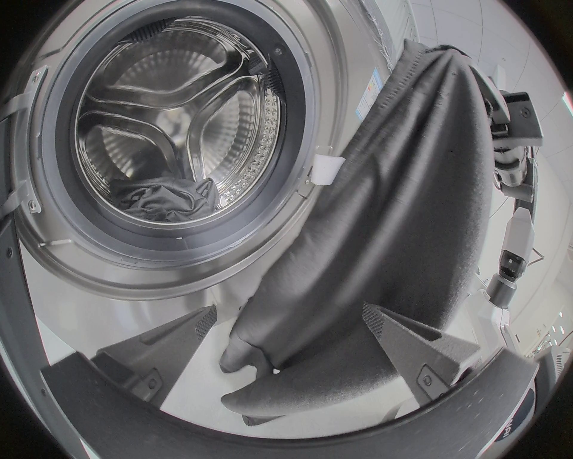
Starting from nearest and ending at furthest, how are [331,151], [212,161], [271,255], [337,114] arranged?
[337,114] < [331,151] < [271,255] < [212,161]

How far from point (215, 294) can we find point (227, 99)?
0.482 meters

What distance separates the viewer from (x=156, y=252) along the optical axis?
0.163m

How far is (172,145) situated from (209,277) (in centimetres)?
32.8

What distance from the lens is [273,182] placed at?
266mm

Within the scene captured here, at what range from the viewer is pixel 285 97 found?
0.194 m

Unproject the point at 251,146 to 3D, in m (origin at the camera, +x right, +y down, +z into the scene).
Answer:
(-0.111, -0.261, 0.448)

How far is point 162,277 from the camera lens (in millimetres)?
180

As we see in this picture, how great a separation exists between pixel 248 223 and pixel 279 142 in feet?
0.504

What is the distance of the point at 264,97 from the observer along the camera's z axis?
362 millimetres

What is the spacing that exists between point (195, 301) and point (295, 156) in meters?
0.315

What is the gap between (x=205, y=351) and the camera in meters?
0.315

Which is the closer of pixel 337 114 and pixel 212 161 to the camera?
pixel 337 114

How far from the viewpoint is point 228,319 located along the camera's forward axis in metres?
0.404

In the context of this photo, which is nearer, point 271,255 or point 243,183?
point 271,255

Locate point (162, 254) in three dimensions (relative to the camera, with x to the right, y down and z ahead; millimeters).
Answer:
(-165, 34, 169)

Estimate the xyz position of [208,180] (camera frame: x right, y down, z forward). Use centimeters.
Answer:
(-19.9, -12.3, 35.5)

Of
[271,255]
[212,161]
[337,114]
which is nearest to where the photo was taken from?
[337,114]

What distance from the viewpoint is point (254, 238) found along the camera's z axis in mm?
278

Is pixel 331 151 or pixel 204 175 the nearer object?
pixel 331 151

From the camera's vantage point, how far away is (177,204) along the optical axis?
251 mm

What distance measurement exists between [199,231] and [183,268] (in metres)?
0.073

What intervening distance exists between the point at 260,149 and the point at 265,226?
0.975ft
